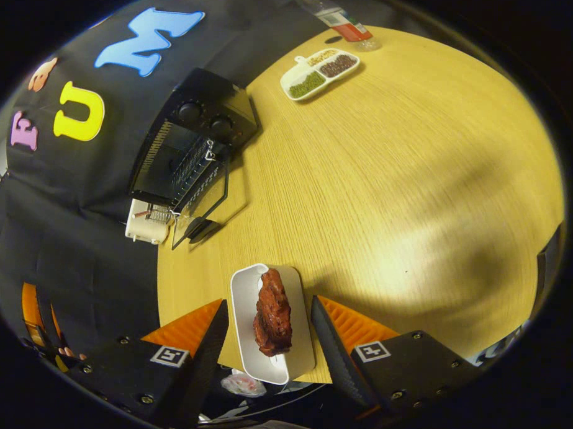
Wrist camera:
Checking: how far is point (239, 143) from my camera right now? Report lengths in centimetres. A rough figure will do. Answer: 36
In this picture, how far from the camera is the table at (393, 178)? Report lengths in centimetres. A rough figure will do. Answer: 17
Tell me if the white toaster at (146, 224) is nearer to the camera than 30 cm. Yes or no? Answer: No.
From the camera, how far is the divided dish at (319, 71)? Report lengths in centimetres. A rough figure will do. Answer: 26
